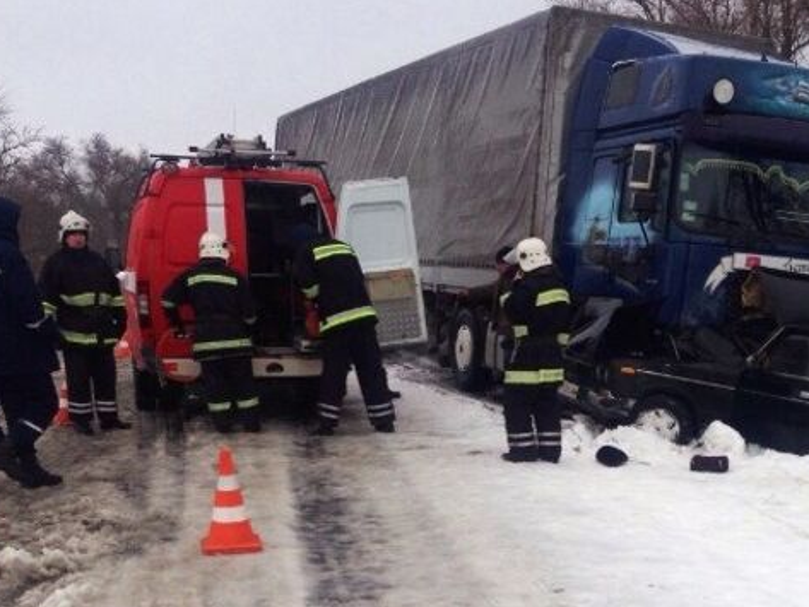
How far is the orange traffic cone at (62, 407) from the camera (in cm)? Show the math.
Opposite edges: (60, 385), (65, 426)
Real size ~ 36.6 cm
Apparent size = sqrt((65 - 60)**2 + (426 - 385)**2) = 41 px
Focal length ~ 1050 px
Distance from the camera = focal length * real size / apparent size = 1050 * 36.6 / 41 = 937.3 cm
